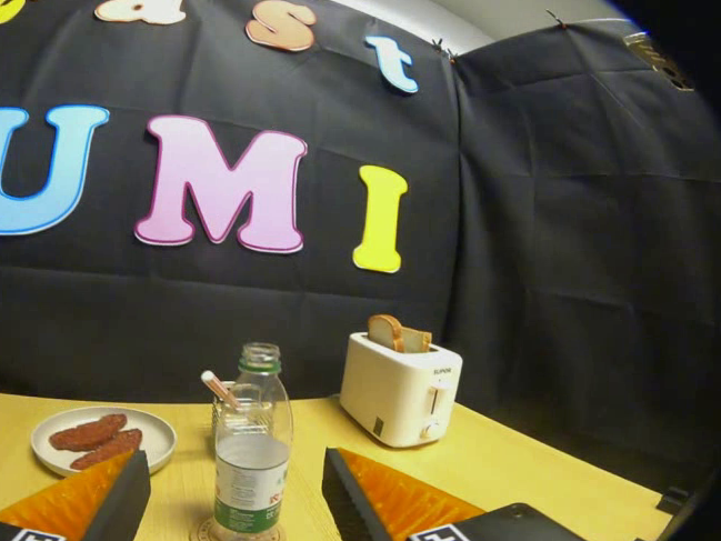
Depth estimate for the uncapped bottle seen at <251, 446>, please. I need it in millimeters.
~223 millimetres.

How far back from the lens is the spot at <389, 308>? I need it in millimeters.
~945 millimetres.

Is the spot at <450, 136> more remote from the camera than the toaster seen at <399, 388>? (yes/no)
Yes.

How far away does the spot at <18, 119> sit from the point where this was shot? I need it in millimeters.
~395 millimetres.

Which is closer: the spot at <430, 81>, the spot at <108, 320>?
The spot at <108, 320>.

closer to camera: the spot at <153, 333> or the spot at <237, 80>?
The spot at <153, 333>.

